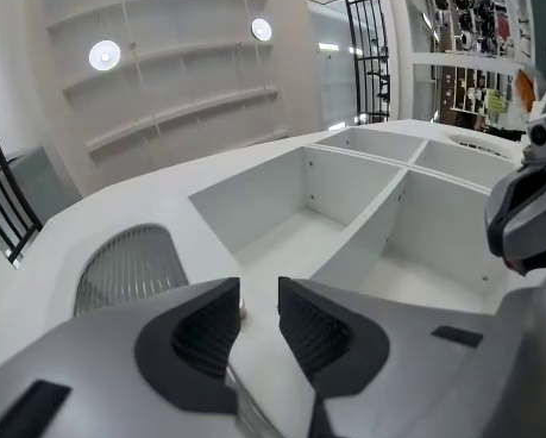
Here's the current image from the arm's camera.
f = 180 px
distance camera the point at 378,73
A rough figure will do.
Roughly 3.1 m from the viewpoint.

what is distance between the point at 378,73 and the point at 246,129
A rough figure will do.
I'd say 3.6 m.

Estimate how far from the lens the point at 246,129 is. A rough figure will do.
4.3 m or so.

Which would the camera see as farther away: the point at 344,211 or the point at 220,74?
The point at 220,74.

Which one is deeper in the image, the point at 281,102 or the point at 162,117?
That would be the point at 281,102.

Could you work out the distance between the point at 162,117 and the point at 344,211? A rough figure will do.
It's about 4.1 m.

